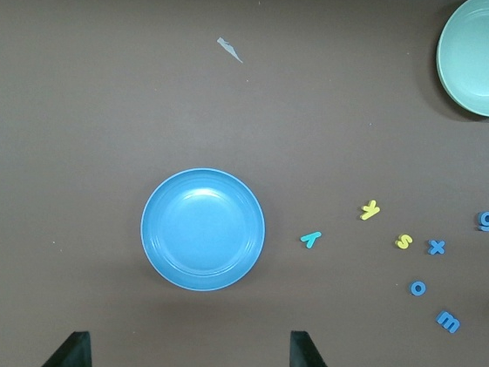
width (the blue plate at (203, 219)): 7.7 inches
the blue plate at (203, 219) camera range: 21.9 inches
